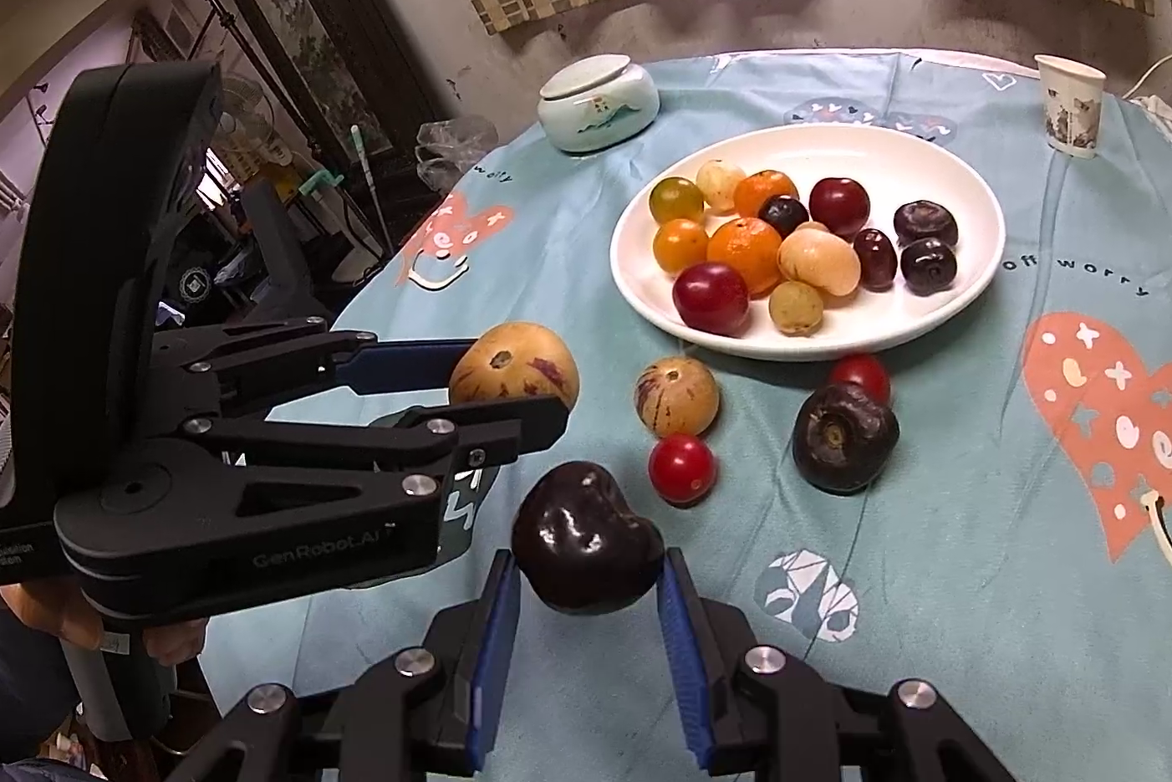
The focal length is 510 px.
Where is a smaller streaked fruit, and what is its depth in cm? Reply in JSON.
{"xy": [677, 396], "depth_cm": 23.4}
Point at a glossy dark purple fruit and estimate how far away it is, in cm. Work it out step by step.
Pixel: (587, 548)
Opposite edges: (532, 486), (633, 603)
Apparent size = sqrt((633 - 532)**2 + (603 - 486)**2) = 155 px
Actual size ~ 3.6 cm
Distance = focal length * actual size / apparent size = 510 * 3.6 / 155 = 11.8 cm
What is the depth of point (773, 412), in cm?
23.7
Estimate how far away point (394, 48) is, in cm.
113.8
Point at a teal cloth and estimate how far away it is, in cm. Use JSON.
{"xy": [1016, 557], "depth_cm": 15.4}
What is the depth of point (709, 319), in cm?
24.9
